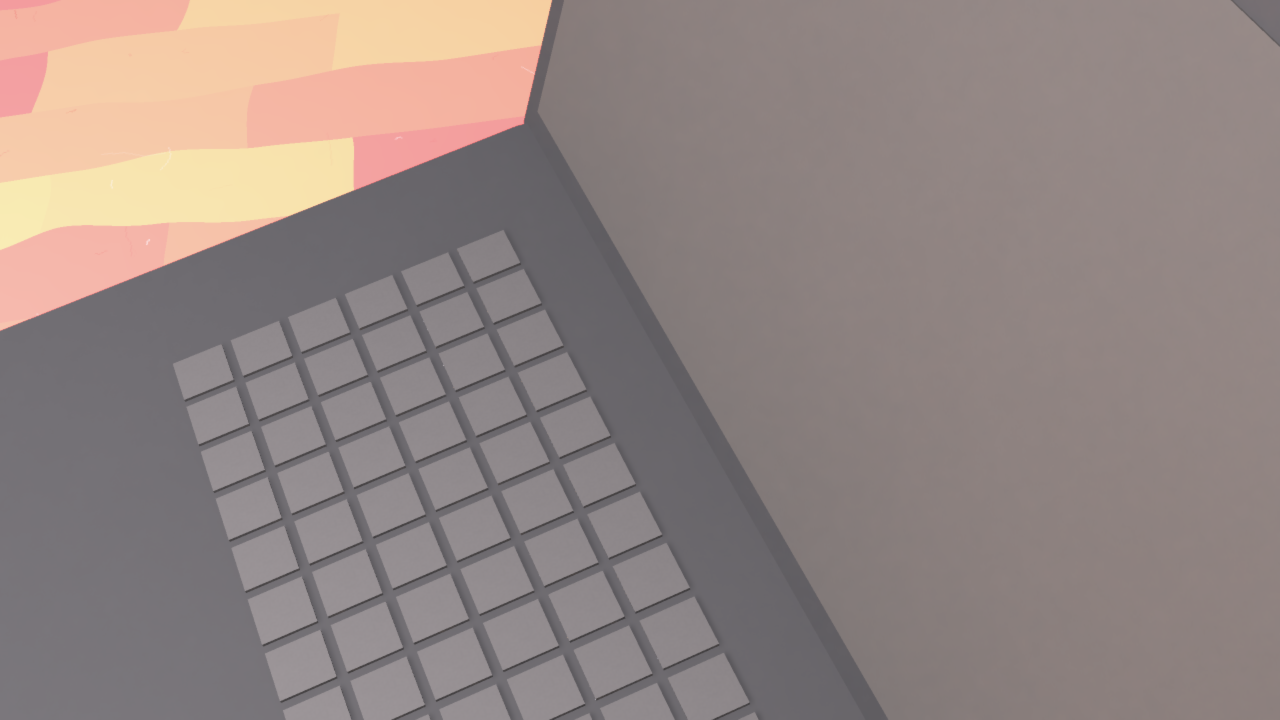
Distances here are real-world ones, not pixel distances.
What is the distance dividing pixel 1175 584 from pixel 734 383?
0.558 ft

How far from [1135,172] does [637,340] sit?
0.719ft

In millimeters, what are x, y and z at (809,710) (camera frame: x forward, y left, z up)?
(447, -43, -88)

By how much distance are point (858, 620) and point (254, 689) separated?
16.3cm

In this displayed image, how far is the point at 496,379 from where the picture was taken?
0.529 meters

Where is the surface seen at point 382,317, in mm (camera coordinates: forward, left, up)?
(550, 80, 13)

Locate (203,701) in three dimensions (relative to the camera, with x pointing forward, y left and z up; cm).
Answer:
(47.5, 11.7, -9.1)

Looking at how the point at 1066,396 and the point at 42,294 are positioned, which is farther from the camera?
the point at 42,294

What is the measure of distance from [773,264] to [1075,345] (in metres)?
0.118

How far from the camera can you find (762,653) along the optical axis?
459 millimetres

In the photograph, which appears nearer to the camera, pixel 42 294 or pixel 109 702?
pixel 109 702

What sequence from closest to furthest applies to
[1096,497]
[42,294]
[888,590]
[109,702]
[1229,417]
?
1. [1229,417]
2. [1096,497]
3. [888,590]
4. [109,702]
5. [42,294]

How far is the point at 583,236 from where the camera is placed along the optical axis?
1.839 ft

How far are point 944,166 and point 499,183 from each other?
0.223m

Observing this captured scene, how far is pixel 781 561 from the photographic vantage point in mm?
473

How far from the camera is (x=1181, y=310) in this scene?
0.328 m

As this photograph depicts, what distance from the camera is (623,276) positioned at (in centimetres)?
54.2

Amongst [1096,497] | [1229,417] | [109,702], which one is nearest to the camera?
[1229,417]

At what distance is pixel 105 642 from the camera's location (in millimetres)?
491

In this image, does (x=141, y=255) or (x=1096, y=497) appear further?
(x=141, y=255)

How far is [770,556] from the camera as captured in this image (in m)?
0.477

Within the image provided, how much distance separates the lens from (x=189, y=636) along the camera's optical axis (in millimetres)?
488

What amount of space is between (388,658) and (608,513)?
0.072 m
